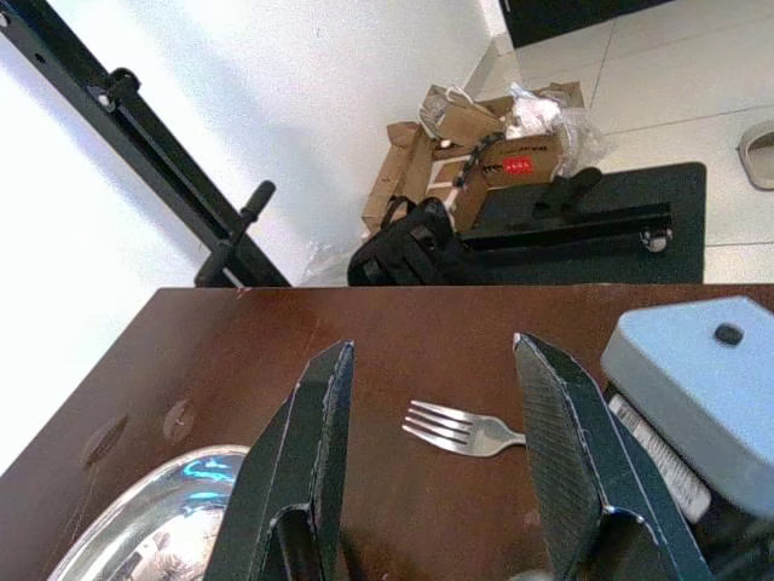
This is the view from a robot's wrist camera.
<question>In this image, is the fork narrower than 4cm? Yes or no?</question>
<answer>yes</answer>
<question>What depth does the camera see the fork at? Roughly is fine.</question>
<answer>I'd say 25cm.</answer>
